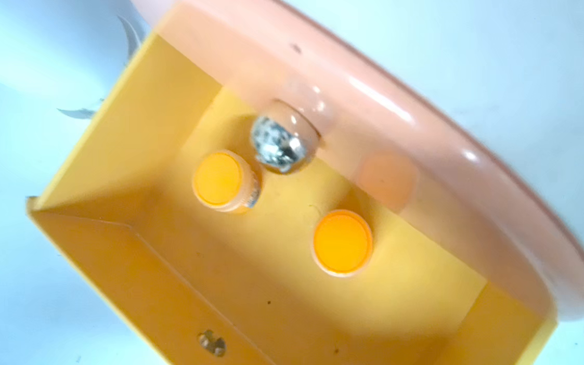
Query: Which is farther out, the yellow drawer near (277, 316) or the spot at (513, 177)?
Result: the yellow drawer near (277, 316)
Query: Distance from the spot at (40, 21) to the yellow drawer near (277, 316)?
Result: 10.6 inches
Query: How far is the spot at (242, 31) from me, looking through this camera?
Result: 3.3 inches
